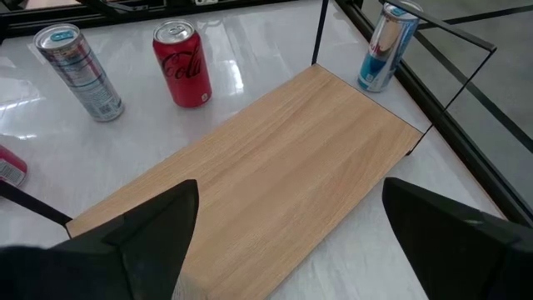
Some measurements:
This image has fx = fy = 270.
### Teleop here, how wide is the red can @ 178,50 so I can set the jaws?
61 mm

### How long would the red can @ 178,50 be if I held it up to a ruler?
129 mm

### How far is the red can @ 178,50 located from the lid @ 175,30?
31 mm

